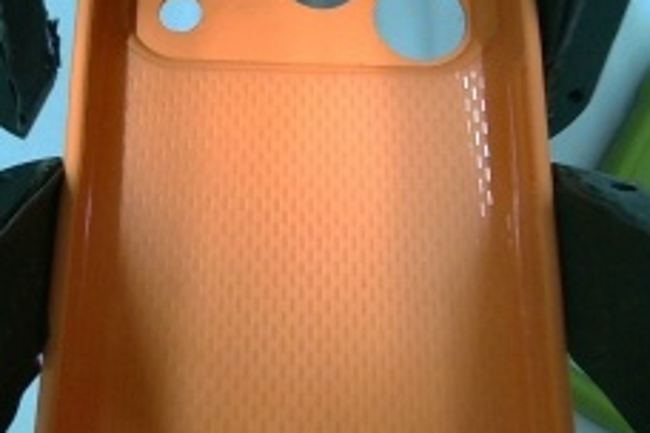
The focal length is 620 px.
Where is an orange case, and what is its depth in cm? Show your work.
Location: (309, 320)
Edges: (66, 149), (545, 149)
Size in pixels = 545 - 66 = 479 px
True size: about 6.7 cm
Depth = focal length * true size / size in pixels = 620 * 6.7 / 479 = 8.7 cm
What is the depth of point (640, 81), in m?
0.18
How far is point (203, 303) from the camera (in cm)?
8.8
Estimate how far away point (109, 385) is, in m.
0.09
